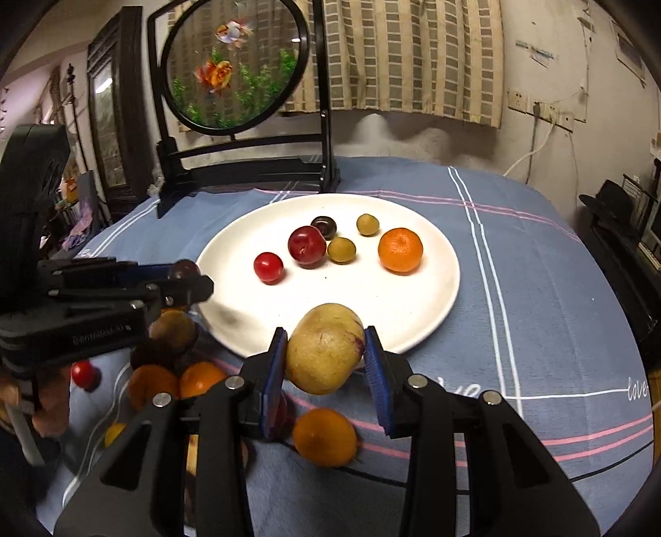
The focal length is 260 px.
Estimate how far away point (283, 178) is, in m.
0.416
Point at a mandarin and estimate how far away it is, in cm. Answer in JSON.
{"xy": [324, 436], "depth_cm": 11.6}
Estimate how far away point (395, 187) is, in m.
0.391
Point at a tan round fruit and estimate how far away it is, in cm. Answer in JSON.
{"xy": [324, 349], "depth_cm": 10.1}
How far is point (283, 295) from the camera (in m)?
0.233
